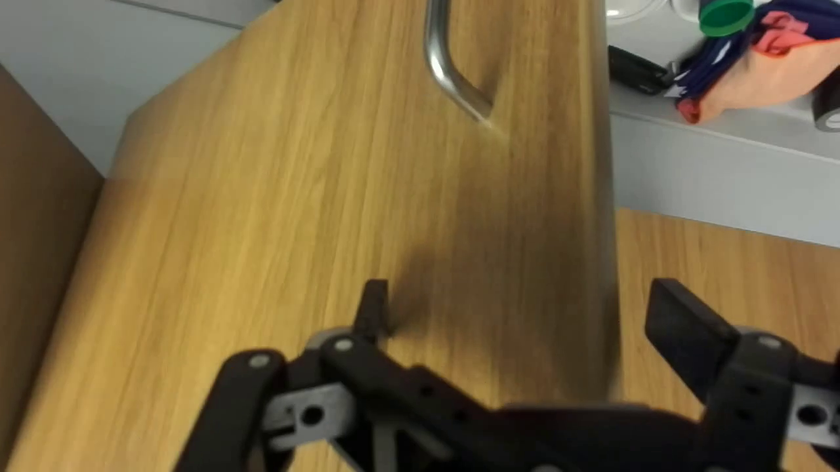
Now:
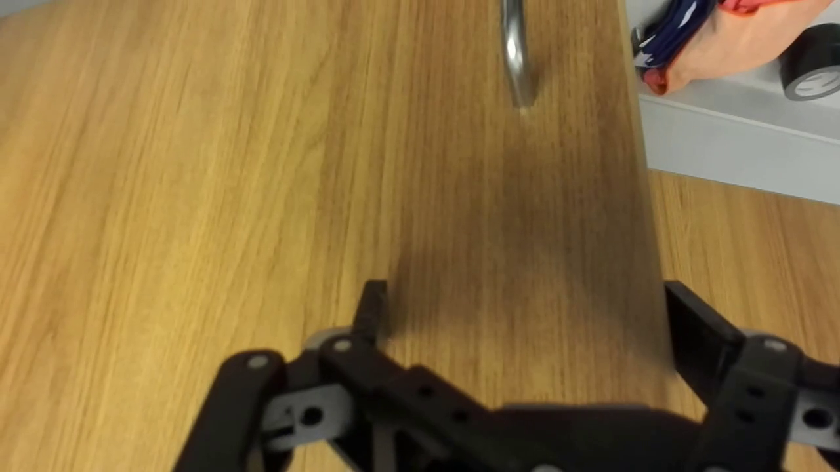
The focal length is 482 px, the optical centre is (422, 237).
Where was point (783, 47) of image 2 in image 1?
[814, 84]
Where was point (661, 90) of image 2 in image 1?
[694, 119]
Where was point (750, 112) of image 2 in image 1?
[781, 140]
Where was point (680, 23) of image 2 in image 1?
[714, 61]
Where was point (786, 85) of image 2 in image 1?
[817, 118]
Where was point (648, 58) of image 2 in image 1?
[682, 90]
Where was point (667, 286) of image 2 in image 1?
on the gripper
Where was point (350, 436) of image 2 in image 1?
on the gripper
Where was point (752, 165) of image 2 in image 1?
[780, 192]
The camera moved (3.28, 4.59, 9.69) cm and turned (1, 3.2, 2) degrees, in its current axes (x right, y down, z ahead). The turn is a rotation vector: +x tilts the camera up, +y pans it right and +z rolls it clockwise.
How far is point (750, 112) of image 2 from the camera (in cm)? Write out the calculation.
In image 1: (781, 140)
Lens distortion: small
Corrected for the turn = (781, 140) rotated by (-1, -3.2, -2) degrees = (736, 141)
Disparity in y = 141 - 112 = 29 px
Pixels from centre = 141 - 237 = -96 px
Depth = (focal length * move down - pixels from centre * move ahead) / disparity = (482 * 4.59 - (-96) * 9.69) / 29 = (2212.38 - (-930.24)) / 29 = 3142.62 / 29 = 108.4 cm
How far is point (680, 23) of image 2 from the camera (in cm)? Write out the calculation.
In image 1: (714, 61)
Lens distortion: small
Corrected for the turn = (714, 61) rotated by (-1, -3.2, -2) degrees = (671, 66)
Disparity in y = 66 - 23 = 43 px
Pixels from centre = 66 - 237 = -171 px
Depth = (focal length * move down - pixels from centre * move ahead) / disparity = (482 * 4.59 - (-171) * 9.69) / 43 = (2212.38 - (-1656.99)) / 43 = 3869.37 / 43 = 90.0 cm
